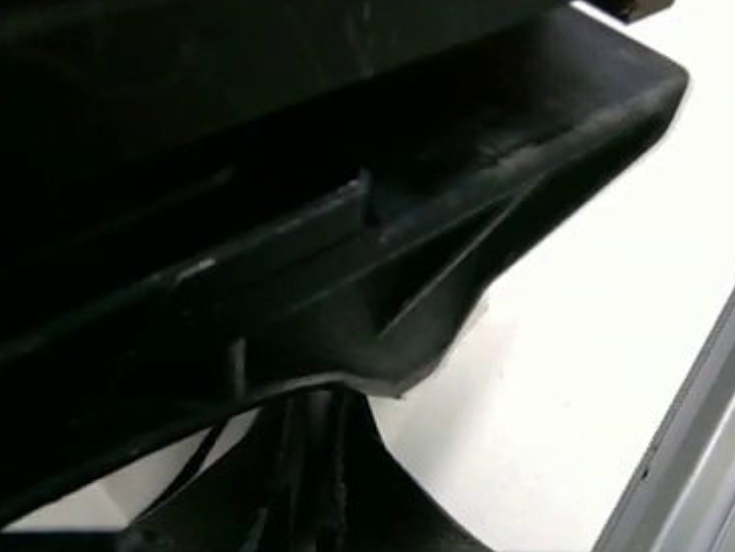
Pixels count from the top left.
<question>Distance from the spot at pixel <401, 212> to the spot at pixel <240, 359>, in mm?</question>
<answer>Approximately 22mm.</answer>
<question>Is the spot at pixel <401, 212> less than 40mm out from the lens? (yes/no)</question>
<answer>No.</answer>
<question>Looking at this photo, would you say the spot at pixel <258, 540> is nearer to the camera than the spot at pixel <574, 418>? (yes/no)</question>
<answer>Yes.</answer>
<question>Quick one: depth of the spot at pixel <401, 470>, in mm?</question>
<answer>Approximately 99mm.</answer>
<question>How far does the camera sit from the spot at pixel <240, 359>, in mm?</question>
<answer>Approximately 76mm.</answer>
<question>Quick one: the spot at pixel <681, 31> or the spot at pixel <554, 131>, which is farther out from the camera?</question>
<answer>The spot at pixel <681, 31>.</answer>
